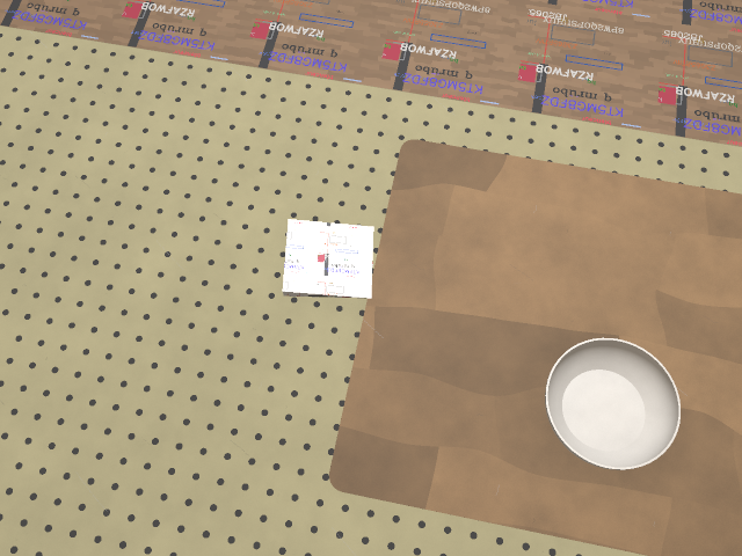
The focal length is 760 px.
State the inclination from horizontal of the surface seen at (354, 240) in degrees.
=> About 8°
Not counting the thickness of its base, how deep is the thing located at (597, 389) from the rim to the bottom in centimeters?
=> About 3 centimeters
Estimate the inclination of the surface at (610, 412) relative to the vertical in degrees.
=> About 90°
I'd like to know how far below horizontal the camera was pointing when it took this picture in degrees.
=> About 67°
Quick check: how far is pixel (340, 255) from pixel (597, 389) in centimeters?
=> About 26 centimeters
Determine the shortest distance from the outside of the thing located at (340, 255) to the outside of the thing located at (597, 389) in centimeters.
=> About 17 centimeters
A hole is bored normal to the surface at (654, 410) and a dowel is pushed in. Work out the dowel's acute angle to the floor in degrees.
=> About 50°
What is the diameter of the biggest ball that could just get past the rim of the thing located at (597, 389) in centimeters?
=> About 11 centimeters
